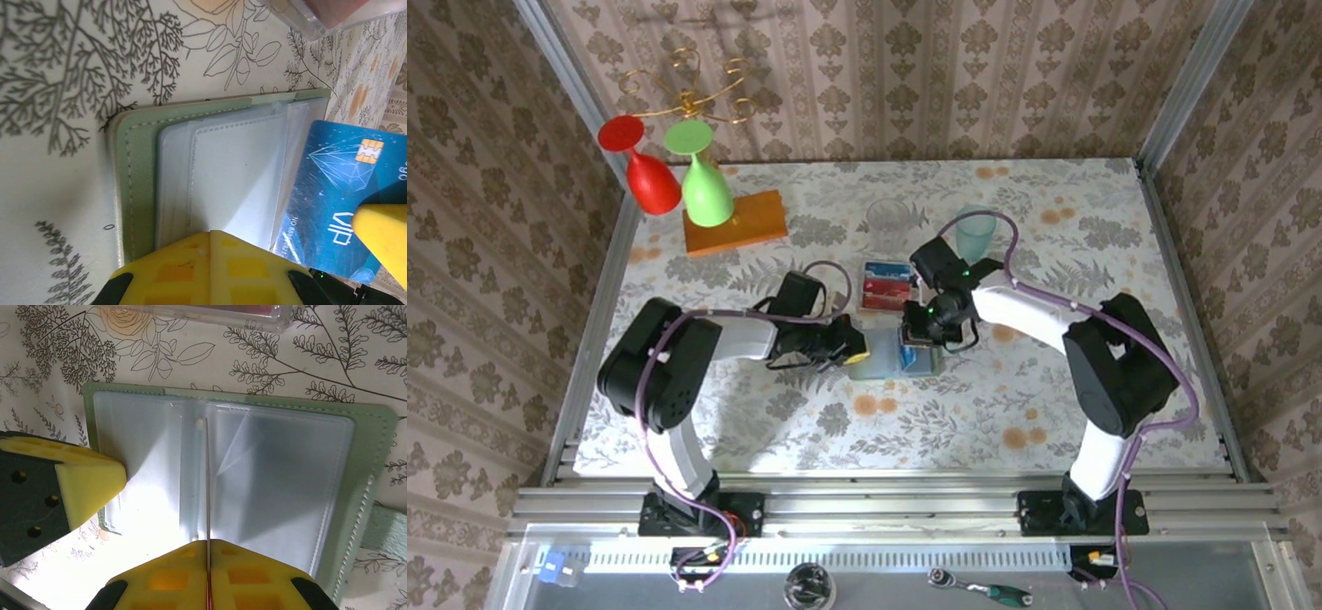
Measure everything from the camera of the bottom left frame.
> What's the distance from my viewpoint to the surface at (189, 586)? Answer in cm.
6.2
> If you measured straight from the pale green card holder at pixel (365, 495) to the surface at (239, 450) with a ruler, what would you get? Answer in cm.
5.8
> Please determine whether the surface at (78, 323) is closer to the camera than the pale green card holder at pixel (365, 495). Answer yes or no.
No
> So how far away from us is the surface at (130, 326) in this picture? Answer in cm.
12.8
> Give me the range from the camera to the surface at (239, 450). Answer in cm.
12.2
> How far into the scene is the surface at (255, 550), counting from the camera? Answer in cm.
13.4
